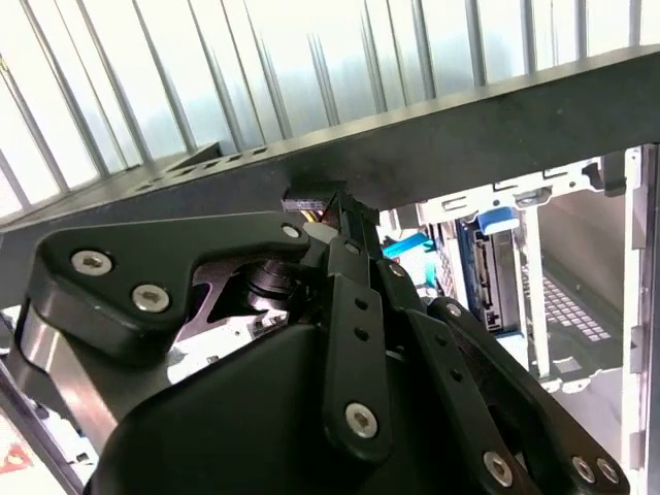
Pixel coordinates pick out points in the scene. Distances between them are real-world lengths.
the spot at pixel (444, 93) to the spot at pixel (524, 19) dist ... 8 centimeters
the spot at pixel (299, 290) depth from viewpoint ... 11 centimeters
distance camera to the spot at pixel (652, 246) ... 19 centimeters
